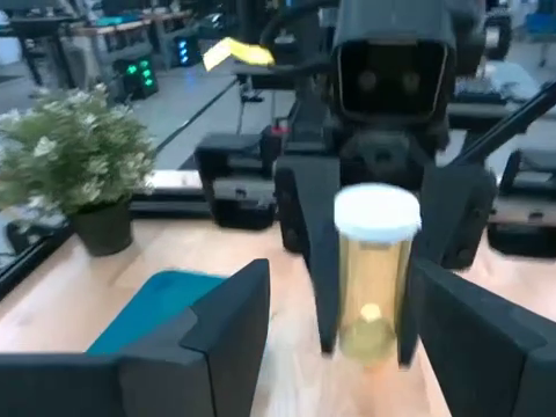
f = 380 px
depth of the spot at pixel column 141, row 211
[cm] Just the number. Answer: 61.5
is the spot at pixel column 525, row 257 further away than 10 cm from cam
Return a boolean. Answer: True
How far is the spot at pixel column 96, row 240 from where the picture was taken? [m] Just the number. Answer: 0.518
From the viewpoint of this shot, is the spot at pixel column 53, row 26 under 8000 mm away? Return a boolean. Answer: True
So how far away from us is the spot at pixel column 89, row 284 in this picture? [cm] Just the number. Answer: 48.8
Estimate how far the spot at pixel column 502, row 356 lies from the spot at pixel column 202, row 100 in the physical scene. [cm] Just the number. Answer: 433.5
